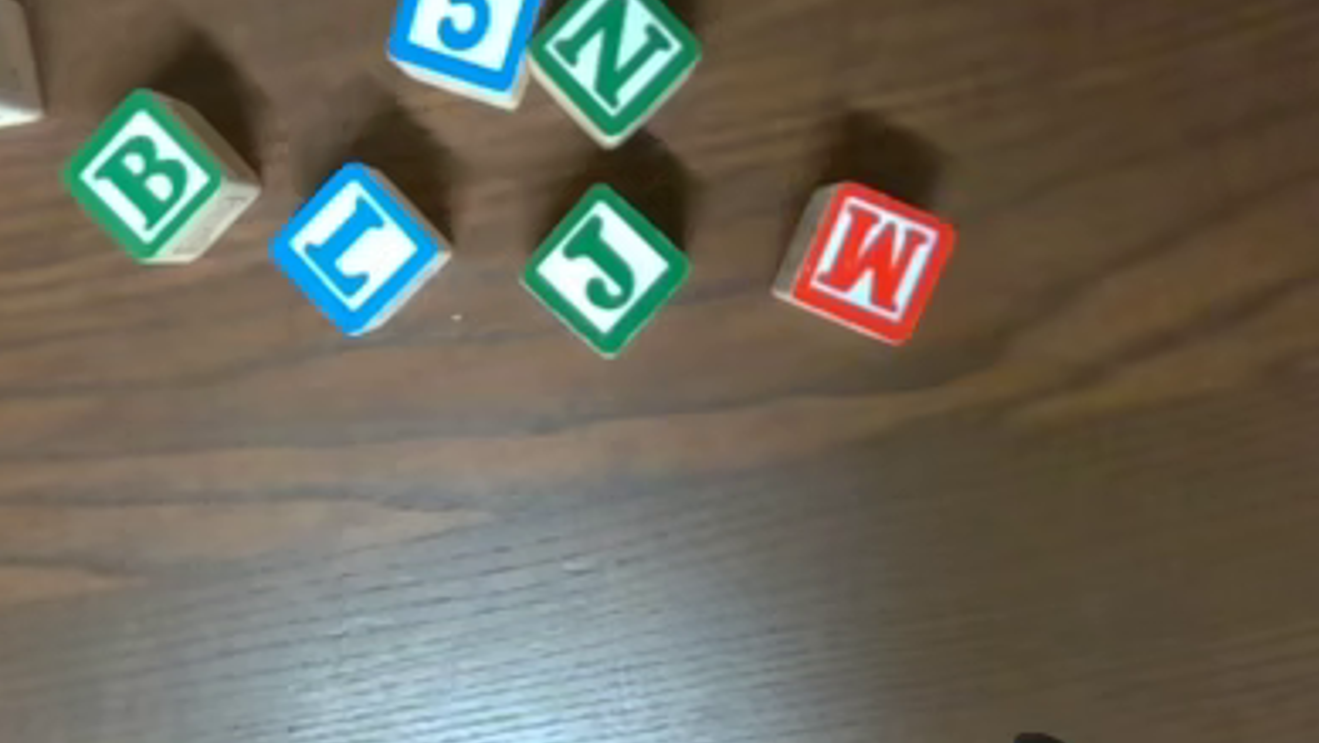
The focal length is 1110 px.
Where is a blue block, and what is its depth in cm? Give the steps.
Location: (361, 249)
Opposite edges: (309, 202), (405, 298)
Size in pixels = √((405 - 309)² + (298 - 202)²) = 136 px
Real size ≈ 3.2 cm
Distance = focal length × real size / size in pixels = 1110 × 3.2 / 136 = 26.1 cm
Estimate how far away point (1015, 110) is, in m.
0.278
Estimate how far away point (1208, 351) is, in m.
0.286
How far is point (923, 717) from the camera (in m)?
0.307
